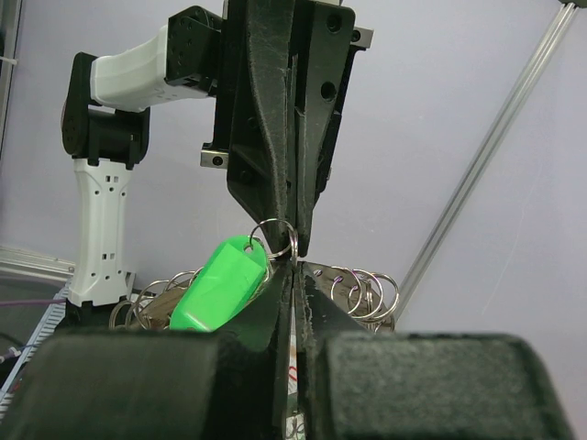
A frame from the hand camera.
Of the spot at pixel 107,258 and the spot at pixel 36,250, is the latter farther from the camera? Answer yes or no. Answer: Yes
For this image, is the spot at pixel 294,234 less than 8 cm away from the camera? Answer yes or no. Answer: No
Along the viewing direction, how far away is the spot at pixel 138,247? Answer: 80.9 cm
